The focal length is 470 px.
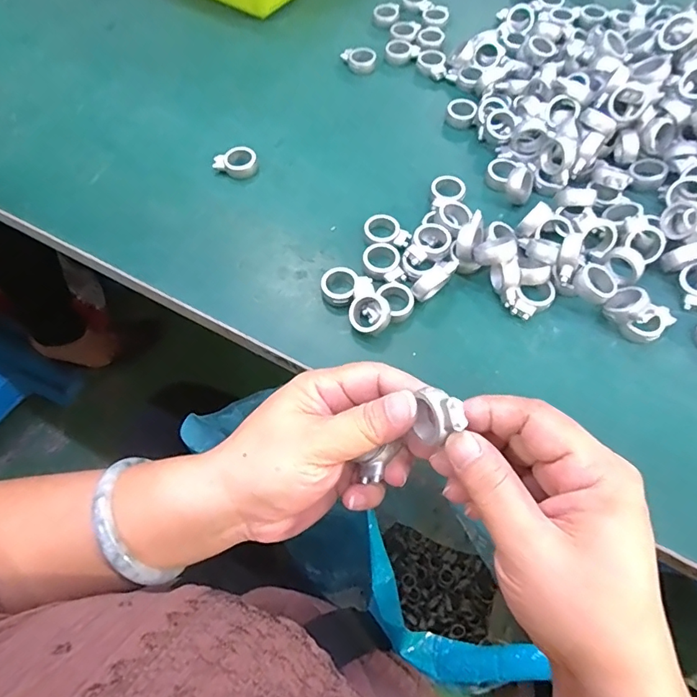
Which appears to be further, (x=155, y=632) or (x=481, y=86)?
(x=481, y=86)

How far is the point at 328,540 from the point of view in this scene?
0.55 meters

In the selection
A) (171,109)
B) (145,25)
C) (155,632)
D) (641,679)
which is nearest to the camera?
(641,679)

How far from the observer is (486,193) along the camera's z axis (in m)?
0.36

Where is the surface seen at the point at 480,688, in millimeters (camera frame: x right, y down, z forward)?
(85, 218, 301)

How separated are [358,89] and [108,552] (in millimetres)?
414

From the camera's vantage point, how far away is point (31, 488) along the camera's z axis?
0.835 ft

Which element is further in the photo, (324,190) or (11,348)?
(11,348)

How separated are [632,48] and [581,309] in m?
0.24

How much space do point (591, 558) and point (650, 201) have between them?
30.9cm

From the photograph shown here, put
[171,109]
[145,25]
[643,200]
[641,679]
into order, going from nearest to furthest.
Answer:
1. [641,679]
2. [643,200]
3. [171,109]
4. [145,25]

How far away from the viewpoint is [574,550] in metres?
0.17

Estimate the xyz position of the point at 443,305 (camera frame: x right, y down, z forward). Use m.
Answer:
(0.064, -0.029, 0.316)

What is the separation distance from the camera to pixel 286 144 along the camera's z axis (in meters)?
0.39

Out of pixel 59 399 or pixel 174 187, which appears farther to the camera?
pixel 59 399

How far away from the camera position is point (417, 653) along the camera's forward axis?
31.4 centimetres

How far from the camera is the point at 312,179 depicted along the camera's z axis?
0.38 meters

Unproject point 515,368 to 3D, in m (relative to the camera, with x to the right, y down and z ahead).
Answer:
(0.104, 0.012, 0.292)

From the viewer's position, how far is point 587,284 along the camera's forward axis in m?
0.30

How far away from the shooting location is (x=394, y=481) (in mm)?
236

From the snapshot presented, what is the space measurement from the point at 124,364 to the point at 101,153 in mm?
784

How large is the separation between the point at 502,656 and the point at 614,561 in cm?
18.5

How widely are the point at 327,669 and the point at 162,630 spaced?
0.261 feet
